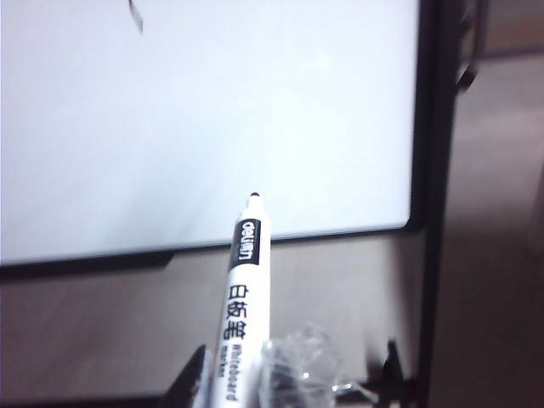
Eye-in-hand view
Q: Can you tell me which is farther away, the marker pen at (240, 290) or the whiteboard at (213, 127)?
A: My answer is the whiteboard.
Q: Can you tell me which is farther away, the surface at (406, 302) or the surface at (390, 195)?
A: My answer is the surface at (406, 302).
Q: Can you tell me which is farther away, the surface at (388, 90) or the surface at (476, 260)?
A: My answer is the surface at (476, 260).
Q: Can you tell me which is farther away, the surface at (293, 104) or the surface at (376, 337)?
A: My answer is the surface at (376, 337).
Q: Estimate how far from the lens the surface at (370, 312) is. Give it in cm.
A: Roughly 128.7 centimetres.
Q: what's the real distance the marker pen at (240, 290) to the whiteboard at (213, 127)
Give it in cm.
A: About 33.4 centimetres.
